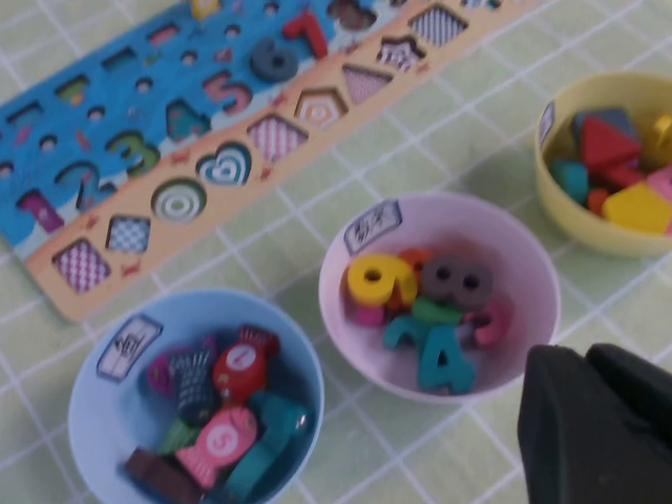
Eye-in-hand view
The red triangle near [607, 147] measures 2.9 cm across.
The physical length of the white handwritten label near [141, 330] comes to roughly 3.6 cm.
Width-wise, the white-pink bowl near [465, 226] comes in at 11.8 cm.
